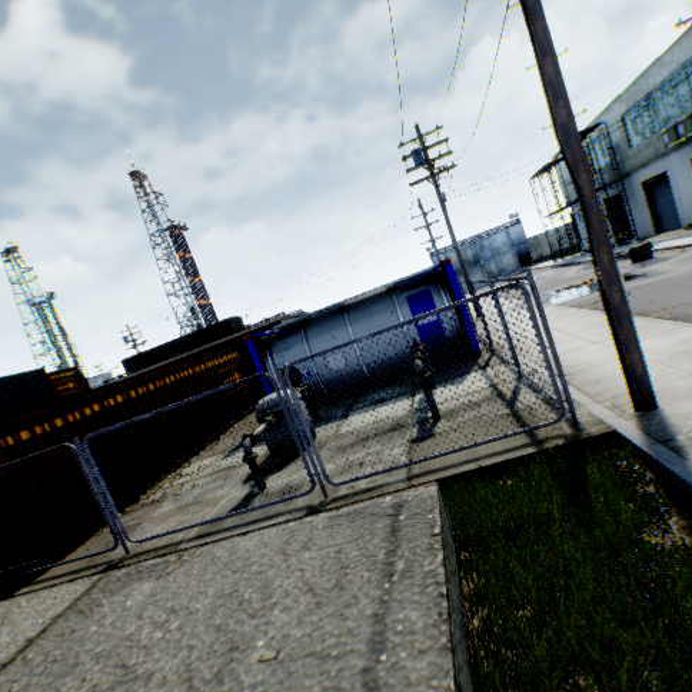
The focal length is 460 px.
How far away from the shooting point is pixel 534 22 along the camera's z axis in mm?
5673

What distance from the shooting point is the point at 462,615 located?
346 cm

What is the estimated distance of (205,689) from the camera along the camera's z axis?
2965mm

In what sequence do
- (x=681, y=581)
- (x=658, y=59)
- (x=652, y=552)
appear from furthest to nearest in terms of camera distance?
(x=658, y=59)
(x=652, y=552)
(x=681, y=581)

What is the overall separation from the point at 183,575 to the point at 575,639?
3874 millimetres

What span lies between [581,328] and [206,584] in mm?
11439

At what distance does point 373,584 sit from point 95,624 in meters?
3.11

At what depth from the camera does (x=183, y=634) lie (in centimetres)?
373

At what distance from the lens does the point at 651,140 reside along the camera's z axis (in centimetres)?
3101

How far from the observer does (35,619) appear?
201 inches

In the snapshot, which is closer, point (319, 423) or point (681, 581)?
point (681, 581)

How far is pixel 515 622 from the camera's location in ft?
11.0

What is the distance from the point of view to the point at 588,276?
2576cm

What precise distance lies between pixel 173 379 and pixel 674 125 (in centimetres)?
3047

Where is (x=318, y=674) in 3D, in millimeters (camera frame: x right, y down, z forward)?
(-179, 2082, 2755)

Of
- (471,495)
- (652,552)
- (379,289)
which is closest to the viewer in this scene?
(652,552)

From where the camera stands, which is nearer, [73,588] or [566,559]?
[566,559]

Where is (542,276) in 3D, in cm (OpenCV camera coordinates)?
(1588, -546, 3779)

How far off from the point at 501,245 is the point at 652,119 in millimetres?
28392

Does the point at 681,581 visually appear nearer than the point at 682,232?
Yes

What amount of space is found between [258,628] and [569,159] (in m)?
6.12

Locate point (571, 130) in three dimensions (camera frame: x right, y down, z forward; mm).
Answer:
(2700, -2561, 5733)

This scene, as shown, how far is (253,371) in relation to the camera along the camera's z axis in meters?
25.5
